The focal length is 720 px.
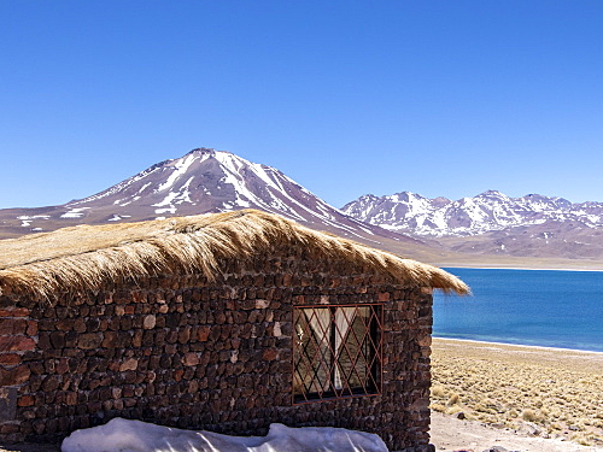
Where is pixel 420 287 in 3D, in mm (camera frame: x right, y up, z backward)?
(1821, -949, -10855)

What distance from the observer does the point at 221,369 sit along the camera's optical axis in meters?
9.41

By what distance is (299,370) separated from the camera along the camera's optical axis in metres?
10.2

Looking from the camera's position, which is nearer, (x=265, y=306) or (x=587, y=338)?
(x=265, y=306)

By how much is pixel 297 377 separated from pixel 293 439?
1126 mm

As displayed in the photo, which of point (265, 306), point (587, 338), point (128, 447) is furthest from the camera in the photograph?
point (587, 338)

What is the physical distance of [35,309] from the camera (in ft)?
27.2

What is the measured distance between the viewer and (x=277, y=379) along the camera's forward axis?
9.76 m

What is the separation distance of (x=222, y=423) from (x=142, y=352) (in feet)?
4.65

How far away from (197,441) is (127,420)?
0.84 metres

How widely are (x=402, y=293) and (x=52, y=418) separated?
16.6 feet

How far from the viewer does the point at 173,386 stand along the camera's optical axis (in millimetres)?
9108

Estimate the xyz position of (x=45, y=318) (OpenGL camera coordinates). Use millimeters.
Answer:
(-2807, -1049, -8354)

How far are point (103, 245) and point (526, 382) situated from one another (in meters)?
17.0

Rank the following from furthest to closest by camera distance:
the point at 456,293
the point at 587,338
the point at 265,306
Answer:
the point at 587,338 → the point at 456,293 → the point at 265,306

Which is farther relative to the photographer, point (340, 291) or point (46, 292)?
point (340, 291)

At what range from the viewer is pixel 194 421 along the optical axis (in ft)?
30.2

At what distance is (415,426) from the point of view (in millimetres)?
10895

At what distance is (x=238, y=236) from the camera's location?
9.48 meters

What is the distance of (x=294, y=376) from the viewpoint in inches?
396

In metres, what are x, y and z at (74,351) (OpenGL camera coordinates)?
(-2.56, -1.45, -8.52)

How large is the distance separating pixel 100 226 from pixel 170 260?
14.1 feet
